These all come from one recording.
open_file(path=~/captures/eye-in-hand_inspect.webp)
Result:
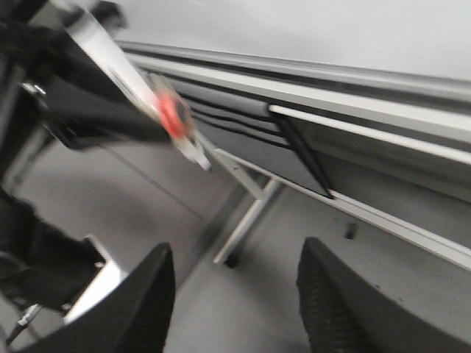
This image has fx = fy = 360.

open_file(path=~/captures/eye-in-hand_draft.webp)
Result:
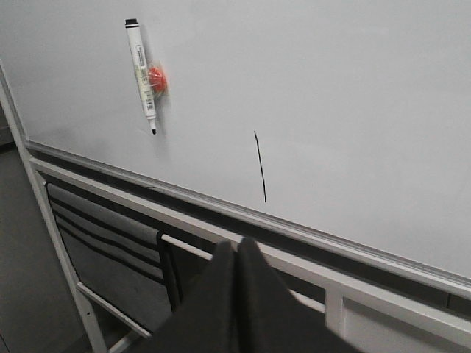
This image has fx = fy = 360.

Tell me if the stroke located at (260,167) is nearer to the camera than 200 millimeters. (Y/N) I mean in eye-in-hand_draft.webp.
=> N
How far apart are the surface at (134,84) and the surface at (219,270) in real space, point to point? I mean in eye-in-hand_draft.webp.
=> approx. 430 millimeters
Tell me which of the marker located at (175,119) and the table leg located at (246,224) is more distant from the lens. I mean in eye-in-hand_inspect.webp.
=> the table leg
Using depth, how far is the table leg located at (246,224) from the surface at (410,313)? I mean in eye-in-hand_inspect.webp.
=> approx. 1271 millimeters
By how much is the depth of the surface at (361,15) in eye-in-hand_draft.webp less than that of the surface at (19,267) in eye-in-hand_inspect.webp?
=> 114 millimeters
